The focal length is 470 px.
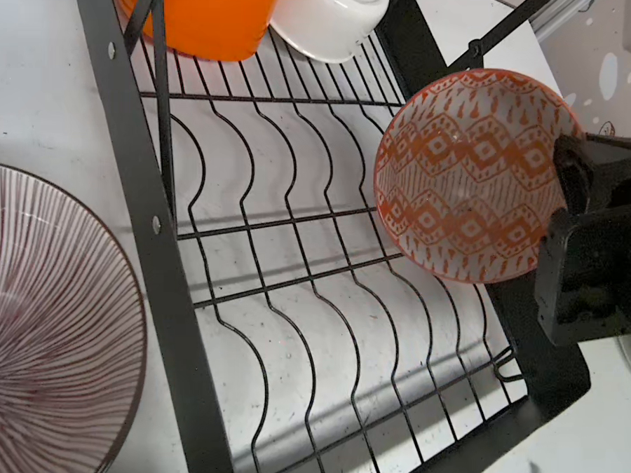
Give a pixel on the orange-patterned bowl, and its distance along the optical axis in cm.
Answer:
[459, 178], 30.7 cm

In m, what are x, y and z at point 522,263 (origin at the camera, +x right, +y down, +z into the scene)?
(0.124, 0.015, 0.296)

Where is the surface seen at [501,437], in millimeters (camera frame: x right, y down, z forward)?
(122, 124, 323)

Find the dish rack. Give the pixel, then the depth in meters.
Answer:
(172, 258), 0.216 meters

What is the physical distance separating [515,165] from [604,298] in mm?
108

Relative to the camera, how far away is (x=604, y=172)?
0.204 m

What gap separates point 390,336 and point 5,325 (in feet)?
0.788

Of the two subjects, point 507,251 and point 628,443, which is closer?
point 507,251

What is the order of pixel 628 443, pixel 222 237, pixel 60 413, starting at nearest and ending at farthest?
pixel 60 413 < pixel 222 237 < pixel 628 443

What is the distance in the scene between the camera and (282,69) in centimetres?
37.3

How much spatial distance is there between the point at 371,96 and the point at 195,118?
162 millimetres

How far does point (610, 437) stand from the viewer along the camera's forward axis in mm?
458

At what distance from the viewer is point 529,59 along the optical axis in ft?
2.312

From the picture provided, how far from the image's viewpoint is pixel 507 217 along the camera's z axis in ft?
0.988

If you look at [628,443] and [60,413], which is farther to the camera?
[628,443]

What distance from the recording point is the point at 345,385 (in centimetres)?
30.2

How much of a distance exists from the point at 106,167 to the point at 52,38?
3.55 inches

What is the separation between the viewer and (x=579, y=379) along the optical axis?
1.163 ft

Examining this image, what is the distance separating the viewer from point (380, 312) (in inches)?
13.44
